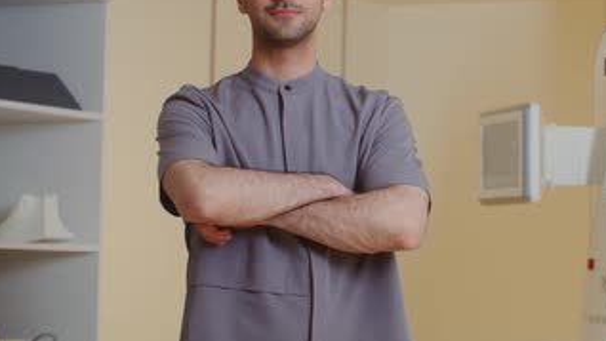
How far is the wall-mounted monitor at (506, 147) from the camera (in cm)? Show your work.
Opposite edges: (511, 105), (512, 203)
Physical span ≈ 25.3 cm
Span in the image = √((512 - 511)² + (203 - 105)²) = 98 px
Focal length ≈ 1700 px
Distance from the camera = focal length × physical span / span in the image = 1700 × 25.3 / 98 = 438.9 cm
